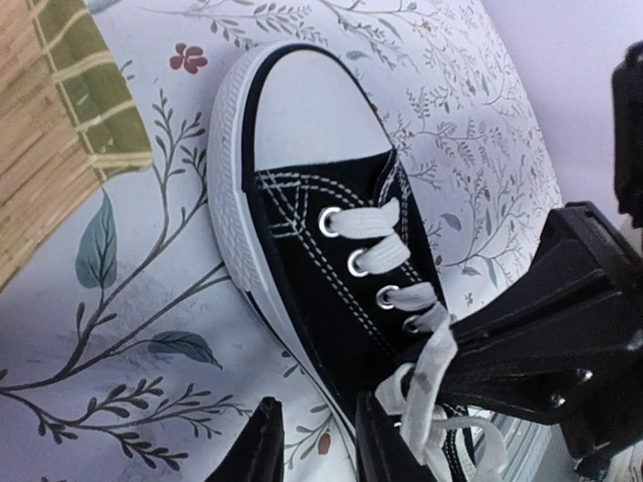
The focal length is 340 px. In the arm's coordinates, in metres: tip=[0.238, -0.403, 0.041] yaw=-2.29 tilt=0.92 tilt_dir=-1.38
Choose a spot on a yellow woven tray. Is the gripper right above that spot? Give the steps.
Yellow woven tray: pixel (72, 131)
Spot straight below the gripper: (263, 389)
Offset right in the picture ≈ -0.075 m
Offset up in the picture ≈ 0.071 m
Picture right, in the arm's axes = (cos(yaw), sin(yaw)) = (cos(-2.29), sin(-2.29)) = (-0.659, -0.752)
Picture up, in the arm's axes = (-sin(yaw), cos(yaw)) = (0.752, -0.659)
Move = offset right × picture right + offset up × picture up = -0.075 × (-0.659, -0.752) + 0.071 × (0.752, -0.659) = (0.103, 0.010) m
Target = tip + move = (0.238, -0.403) + (0.103, 0.010) = (0.341, -0.393) m
Length of the move = √(0.103² + 0.010²) = 0.103 m
Lined up (within 0.02 m)? 0.103 ≥ 0.02, so no
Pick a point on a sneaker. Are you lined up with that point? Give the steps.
Sneaker: pixel (317, 221)
Spot straight below the gripper: (263, 389)
Offset right in the picture ≈ -0.003 m
Offset up in the picture ≈ 0.057 m
Picture right, in the arm's axes = (cos(yaw), sin(yaw)) = (cos(-2.29), sin(-2.29)) = (-0.659, -0.752)
Picture up, in the arm's axes = (-sin(yaw), cos(yaw)) = (0.752, -0.659)
Move = offset right × picture right + offset up × picture up = -0.003 × (-0.659, -0.752) + 0.057 × (0.752, -0.659) = (0.045, -0.035) m
Target = tip + move = (0.238, -0.403) + (0.045, -0.035) = (0.283, -0.438) m
Length of the move = √(0.045² + (-0.035)²) = 0.057 m
Lined up (within 0.02 m)? 0.057 ≥ 0.02, so no
